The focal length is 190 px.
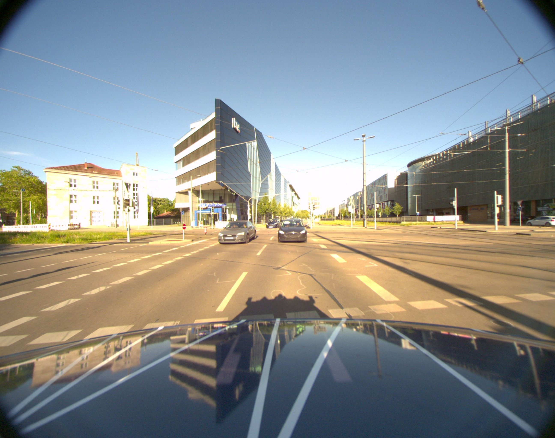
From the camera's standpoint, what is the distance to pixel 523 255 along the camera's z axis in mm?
7663

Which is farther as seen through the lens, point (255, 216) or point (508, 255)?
point (255, 216)

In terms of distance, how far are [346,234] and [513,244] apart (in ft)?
32.6

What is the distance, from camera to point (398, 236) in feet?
52.1

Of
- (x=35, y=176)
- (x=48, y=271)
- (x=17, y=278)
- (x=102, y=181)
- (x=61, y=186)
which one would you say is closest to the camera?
(x=17, y=278)

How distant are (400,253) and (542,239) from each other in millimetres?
12190

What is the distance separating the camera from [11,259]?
9.71 metres

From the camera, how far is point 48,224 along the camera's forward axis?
38.0 metres

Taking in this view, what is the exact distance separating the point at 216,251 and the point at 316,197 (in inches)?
1013

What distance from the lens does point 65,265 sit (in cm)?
802

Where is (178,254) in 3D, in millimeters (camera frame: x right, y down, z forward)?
(-4916, 1626, 9614)

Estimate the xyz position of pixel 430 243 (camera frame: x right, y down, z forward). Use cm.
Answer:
(876, 131, 1124)

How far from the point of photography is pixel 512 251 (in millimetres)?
8555

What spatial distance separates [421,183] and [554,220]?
5909cm

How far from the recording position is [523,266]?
6.15 metres

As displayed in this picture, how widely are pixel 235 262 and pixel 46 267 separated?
7.72 m

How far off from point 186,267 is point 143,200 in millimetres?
54383

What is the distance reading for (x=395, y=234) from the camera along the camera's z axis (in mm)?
17000

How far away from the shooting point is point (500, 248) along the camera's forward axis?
9.49 metres

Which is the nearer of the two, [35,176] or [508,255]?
[508,255]

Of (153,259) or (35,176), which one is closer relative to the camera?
(153,259)

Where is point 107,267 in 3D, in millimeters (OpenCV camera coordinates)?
(-6438, 1747, 7345)

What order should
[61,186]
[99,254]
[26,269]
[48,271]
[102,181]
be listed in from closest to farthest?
[48,271] < [26,269] < [99,254] < [61,186] < [102,181]
